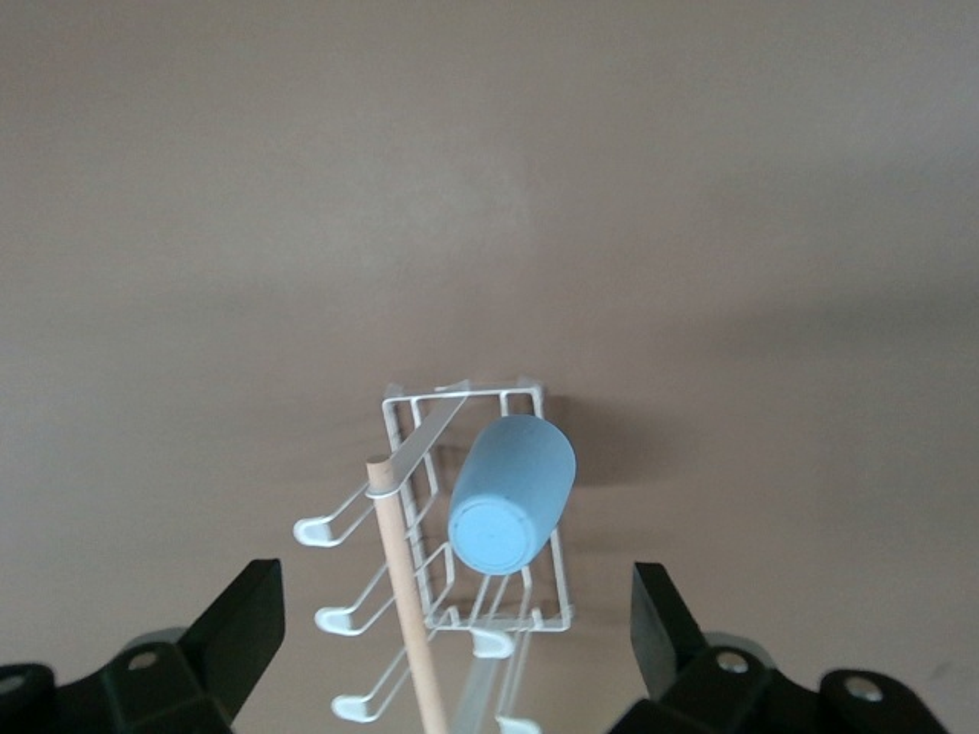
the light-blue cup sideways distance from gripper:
2 cm to the right.
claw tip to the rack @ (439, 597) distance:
40 cm.
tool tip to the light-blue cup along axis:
18 cm.
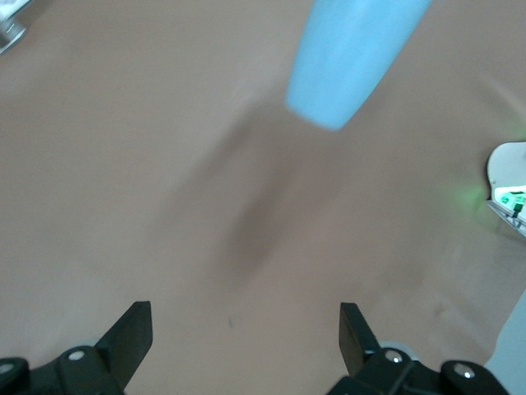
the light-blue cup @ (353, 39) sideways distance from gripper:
9 cm to the right.
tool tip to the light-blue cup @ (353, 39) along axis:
13 cm.
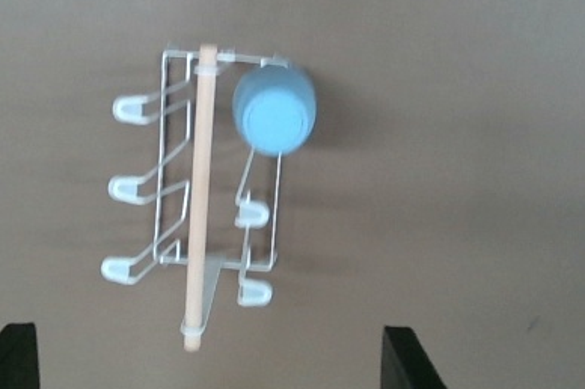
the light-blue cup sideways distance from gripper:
3 cm to the right.
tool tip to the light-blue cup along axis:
30 cm.
